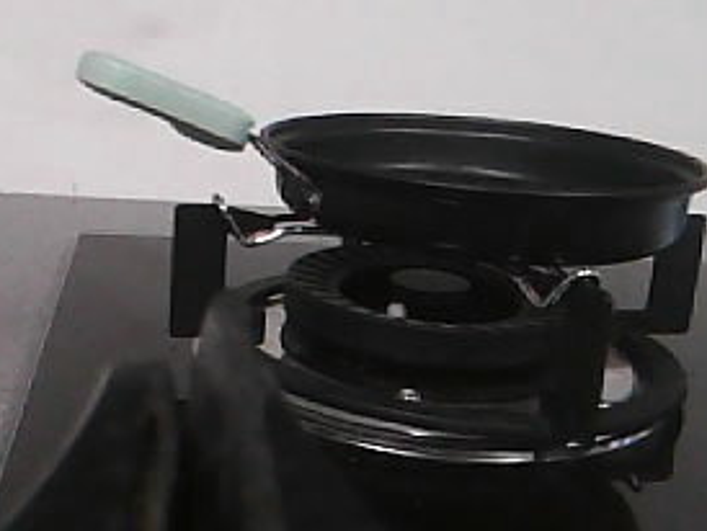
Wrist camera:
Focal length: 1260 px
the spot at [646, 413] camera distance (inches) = 18
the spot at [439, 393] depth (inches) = 17
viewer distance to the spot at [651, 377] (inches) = 19
